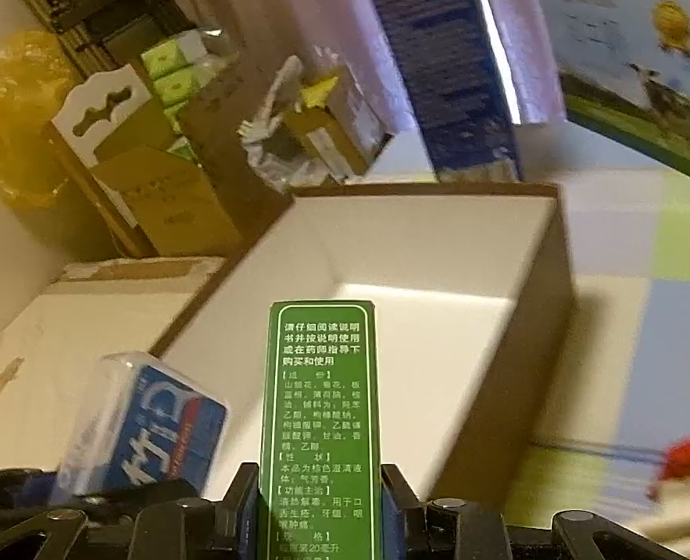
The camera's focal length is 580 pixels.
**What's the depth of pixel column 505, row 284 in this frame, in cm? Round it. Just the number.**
48

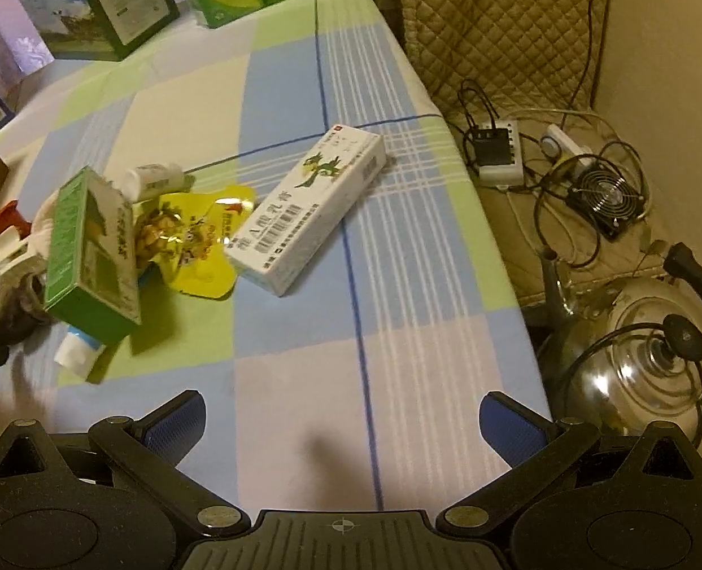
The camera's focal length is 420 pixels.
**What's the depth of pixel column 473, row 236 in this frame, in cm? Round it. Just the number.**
26

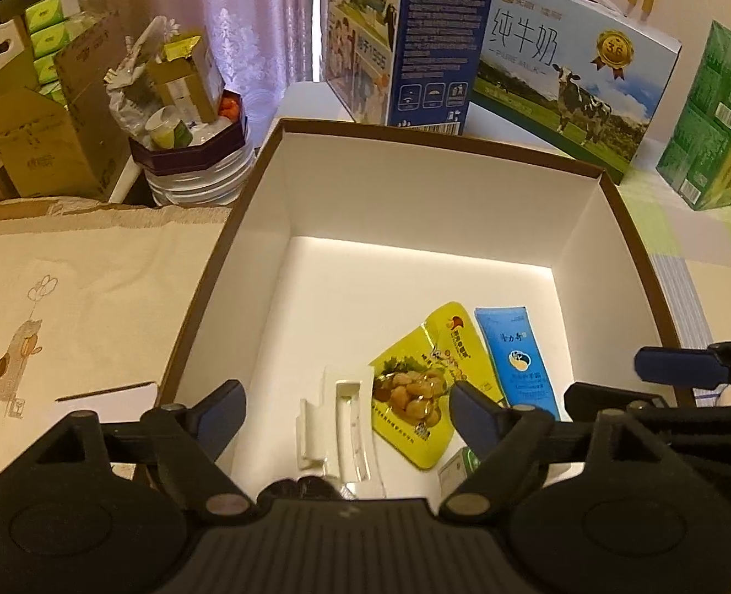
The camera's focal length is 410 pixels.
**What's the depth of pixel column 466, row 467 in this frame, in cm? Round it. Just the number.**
19

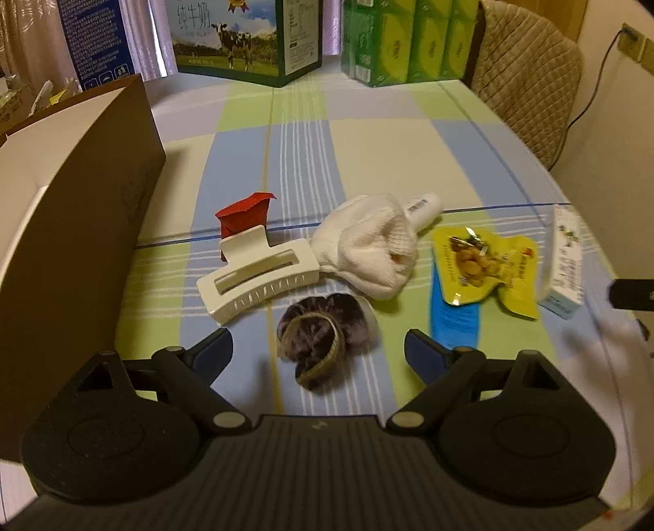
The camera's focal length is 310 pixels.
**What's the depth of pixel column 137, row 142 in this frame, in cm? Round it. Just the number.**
25

